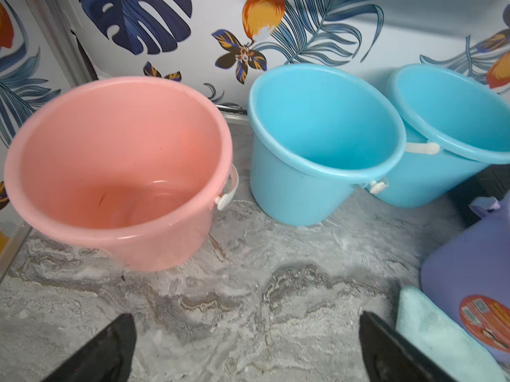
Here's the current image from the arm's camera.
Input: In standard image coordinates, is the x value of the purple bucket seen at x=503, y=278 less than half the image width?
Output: no
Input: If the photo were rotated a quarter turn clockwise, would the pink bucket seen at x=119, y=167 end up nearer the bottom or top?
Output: top
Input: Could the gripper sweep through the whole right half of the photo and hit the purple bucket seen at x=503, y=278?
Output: yes
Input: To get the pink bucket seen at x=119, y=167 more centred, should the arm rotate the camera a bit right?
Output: no
